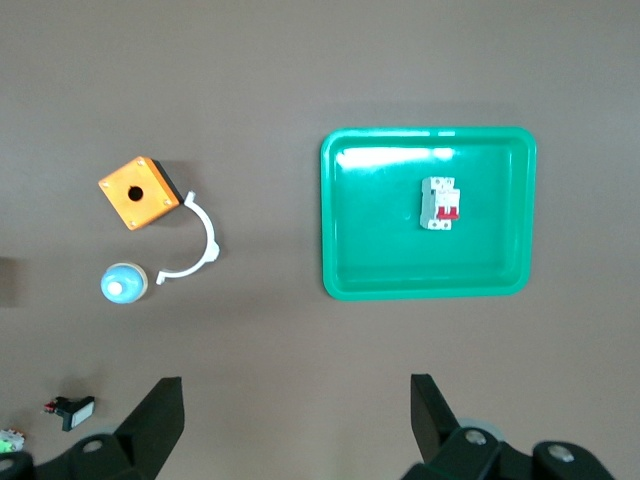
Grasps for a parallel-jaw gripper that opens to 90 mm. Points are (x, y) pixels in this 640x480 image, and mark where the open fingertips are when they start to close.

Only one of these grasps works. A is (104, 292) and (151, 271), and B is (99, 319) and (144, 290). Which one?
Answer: A

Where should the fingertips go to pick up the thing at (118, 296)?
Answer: [[113, 258], [141, 303]]

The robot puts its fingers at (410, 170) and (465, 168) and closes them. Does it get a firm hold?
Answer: No

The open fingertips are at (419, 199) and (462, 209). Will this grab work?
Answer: Yes

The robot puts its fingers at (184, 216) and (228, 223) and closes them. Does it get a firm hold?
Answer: No

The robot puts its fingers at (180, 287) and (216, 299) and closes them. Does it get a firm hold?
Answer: No

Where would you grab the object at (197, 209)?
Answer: [[201, 246], [225, 255]]

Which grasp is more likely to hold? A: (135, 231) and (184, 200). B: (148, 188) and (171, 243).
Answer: A

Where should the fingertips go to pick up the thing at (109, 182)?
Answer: [[156, 153], [176, 213]]

